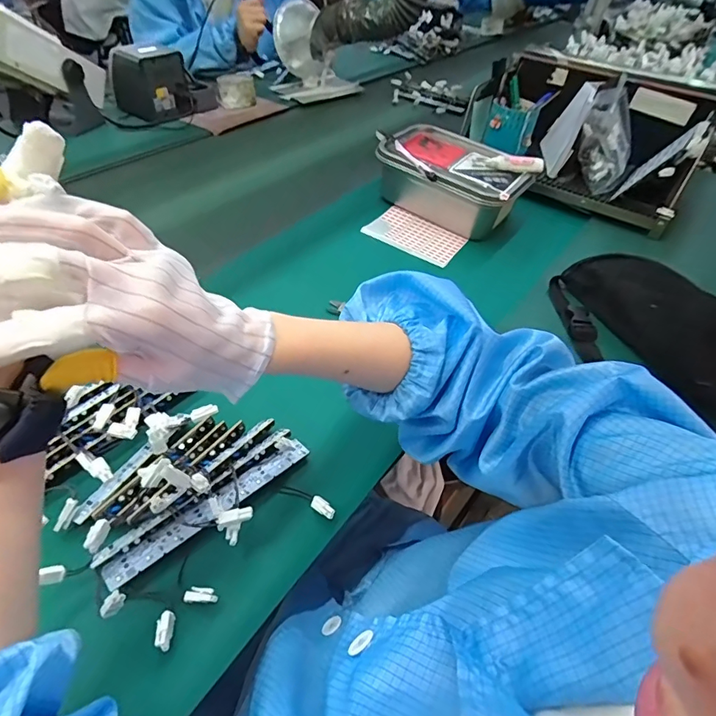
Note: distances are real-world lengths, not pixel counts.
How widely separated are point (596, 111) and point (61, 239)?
836mm

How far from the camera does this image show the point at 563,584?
0.22 m

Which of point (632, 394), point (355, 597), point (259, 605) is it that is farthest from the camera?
point (355, 597)

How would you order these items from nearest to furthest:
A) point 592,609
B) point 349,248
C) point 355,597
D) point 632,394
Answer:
point 592,609 < point 632,394 < point 355,597 < point 349,248

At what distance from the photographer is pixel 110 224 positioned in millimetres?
253

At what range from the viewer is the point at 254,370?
28.7 cm

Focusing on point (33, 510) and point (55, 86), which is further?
point (55, 86)

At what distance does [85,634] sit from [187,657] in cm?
7.4

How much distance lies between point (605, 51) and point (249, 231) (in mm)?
857

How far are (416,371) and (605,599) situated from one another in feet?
0.61

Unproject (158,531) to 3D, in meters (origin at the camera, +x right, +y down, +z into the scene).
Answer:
(-0.168, 0.146, 0.382)

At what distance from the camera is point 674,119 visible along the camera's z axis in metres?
0.83

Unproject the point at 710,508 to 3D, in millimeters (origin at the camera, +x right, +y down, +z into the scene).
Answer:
(177, 76, 228)

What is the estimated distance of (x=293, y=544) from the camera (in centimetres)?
39.9

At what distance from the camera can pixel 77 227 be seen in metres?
0.22

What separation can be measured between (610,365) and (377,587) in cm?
28.7

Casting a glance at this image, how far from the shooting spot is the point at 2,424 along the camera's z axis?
0.20 metres

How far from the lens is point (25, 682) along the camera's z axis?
0.567 feet

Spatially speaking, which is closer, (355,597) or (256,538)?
(256,538)

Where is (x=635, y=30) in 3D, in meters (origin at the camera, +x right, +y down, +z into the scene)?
(0.759, -0.897, 1.239)

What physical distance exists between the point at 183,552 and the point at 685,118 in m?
1.05

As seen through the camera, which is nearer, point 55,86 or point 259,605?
point 259,605

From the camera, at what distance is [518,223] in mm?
801
